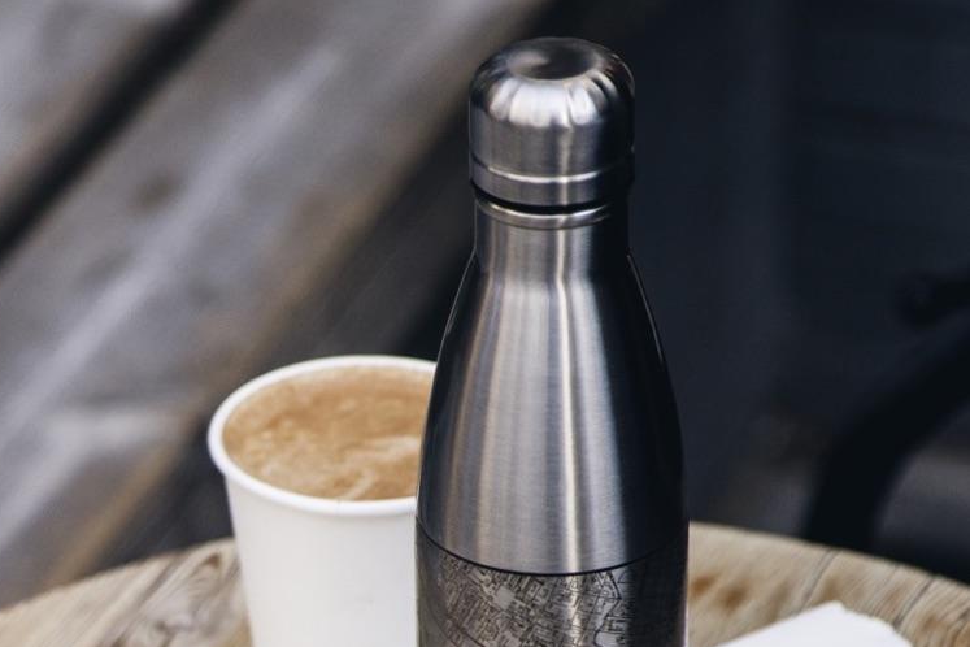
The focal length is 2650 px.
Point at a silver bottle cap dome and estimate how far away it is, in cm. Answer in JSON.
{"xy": [552, 124], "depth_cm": 63.6}
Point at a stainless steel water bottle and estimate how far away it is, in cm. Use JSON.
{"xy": [553, 552], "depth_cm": 67.8}
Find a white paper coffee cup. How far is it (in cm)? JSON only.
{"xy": [326, 609], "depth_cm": 83.1}
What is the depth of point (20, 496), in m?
1.12
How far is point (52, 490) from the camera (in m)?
1.13
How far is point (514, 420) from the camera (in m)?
0.67
